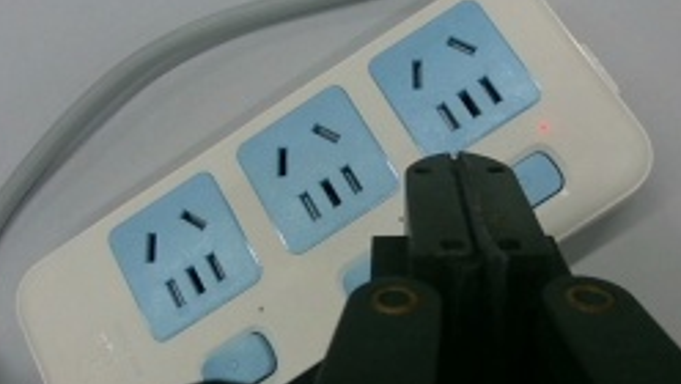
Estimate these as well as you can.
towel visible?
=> No.
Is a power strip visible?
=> Yes.
